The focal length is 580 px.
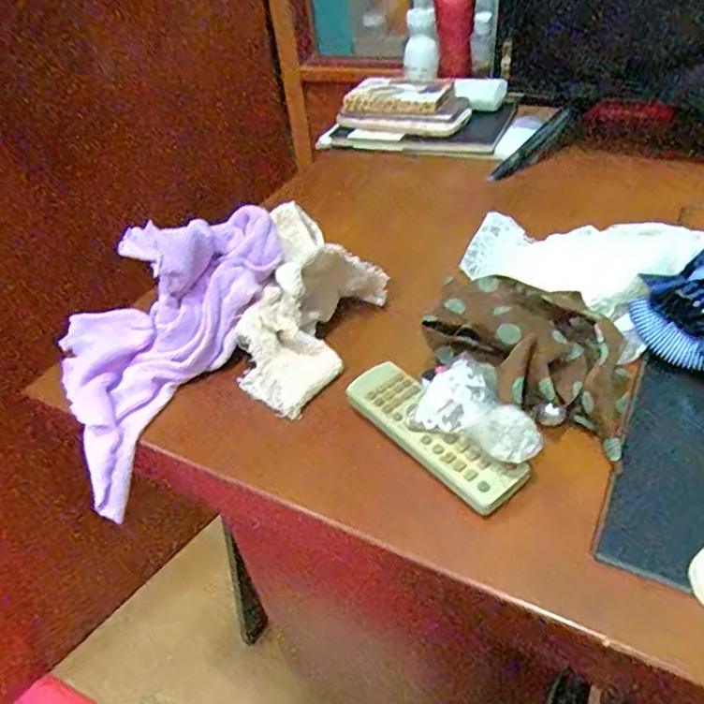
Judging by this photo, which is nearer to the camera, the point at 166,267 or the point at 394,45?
the point at 166,267

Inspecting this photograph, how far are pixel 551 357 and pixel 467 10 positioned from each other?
0.60m

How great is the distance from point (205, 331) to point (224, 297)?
0.03m

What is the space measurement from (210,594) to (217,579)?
0.096 ft

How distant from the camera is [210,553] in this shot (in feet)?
3.73

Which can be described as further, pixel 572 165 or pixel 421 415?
pixel 572 165

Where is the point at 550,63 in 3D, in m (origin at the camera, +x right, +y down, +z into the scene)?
(0.217, -0.317, 0.638)

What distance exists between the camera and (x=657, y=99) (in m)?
0.63

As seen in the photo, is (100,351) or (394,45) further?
(394,45)

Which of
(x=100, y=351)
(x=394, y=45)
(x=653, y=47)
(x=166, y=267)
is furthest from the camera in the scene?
(x=394, y=45)

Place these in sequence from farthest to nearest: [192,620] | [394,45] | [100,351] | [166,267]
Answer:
[192,620], [394,45], [100,351], [166,267]

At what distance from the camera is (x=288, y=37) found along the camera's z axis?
944mm

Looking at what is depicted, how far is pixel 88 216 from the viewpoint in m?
0.47

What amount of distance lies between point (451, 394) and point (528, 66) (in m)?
0.48

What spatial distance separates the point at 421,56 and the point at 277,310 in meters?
0.58

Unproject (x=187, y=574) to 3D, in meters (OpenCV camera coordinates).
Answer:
(-0.314, 0.425, 1.111)

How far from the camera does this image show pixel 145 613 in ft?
3.51

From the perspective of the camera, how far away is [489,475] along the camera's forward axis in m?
0.32

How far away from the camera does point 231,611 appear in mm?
1058

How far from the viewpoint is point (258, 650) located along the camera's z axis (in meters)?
1.02

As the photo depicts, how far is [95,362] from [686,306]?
0.41 m

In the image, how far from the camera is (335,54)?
0.93m

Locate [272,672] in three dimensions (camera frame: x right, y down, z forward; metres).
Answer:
(-0.136, 0.552, 0.999)
